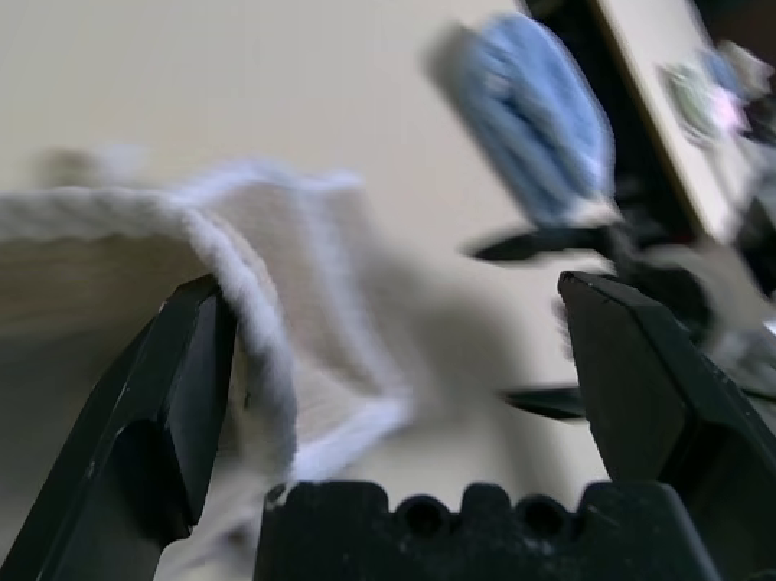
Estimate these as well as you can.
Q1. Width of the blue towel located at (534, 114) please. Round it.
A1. 15 cm

